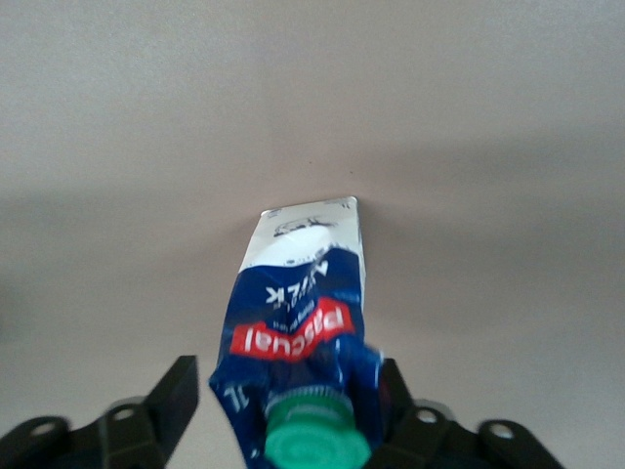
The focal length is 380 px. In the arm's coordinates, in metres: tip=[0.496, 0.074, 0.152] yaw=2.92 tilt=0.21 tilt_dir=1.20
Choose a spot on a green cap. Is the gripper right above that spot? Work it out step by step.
Green cap: at (317, 441)
Where the gripper would land: (290, 373)
Offset right in the picture ≈ 0.013 m
Offset up in the picture ≈ 0.009 m (measured in the arm's xy plane; from this camera angle, the point appears below the landing spot)
Picture right, in the arm's axes = (cos(yaw), sin(yaw)) = (cos(2.92), sin(2.92)) = (-0.976, 0.220)
Picture up, in the arm's axes = (-sin(yaw), cos(yaw)) = (-0.220, -0.976)
Move = offset right × picture right + offset up × picture up = 0.013 × (-0.976, 0.220) + 0.009 × (-0.220, -0.976) = (-0.015, -0.006) m
Target = tip + move = (0.496, 0.074) + (-0.015, -0.006) = (0.481, 0.068) m
Length of the move = √((-0.015)² + (-0.006)²) = 0.016 m
Lined up (within 0.02 m)? 0.016 < 0.02, so yes
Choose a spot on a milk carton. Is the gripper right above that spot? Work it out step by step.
Milk carton: at (303, 321)
Where the gripper would land: (290, 373)
Offset right in the picture ≈ 0.007 m
Offset up in the picture ≈ 0.029 m
Picture right, in the arm's axes = (cos(yaw), sin(yaw)) = (cos(2.92), sin(2.92)) = (-0.976, 0.220)
Picture up, in the arm's axes = (-sin(yaw), cos(yaw)) = (-0.220, -0.976)
Move = offset right × picture right + offset up × picture up = 0.007 × (-0.976, 0.220) + 0.029 × (-0.220, -0.976) = (-0.013, -0.027) m
Target = tip + move = (0.496, 0.074) + (-0.013, -0.027) = (0.483, 0.047) m
Length of the move = √((-0.013)² + (-0.027)²) = 0.030 m
Lined up (within 0.02 m)? 0.030 ≥ 0.02, so no
